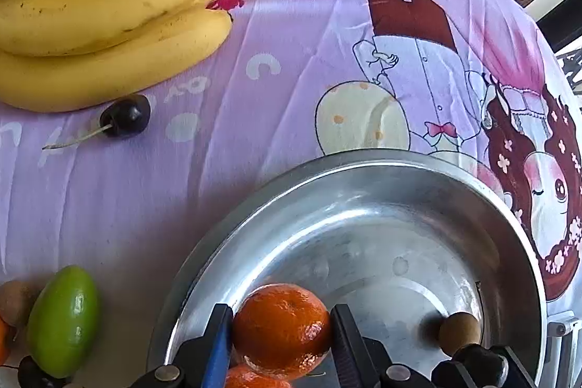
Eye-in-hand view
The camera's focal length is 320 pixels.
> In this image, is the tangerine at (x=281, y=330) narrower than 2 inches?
Yes.
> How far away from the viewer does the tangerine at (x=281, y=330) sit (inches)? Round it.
4
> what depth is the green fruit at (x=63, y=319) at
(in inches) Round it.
4
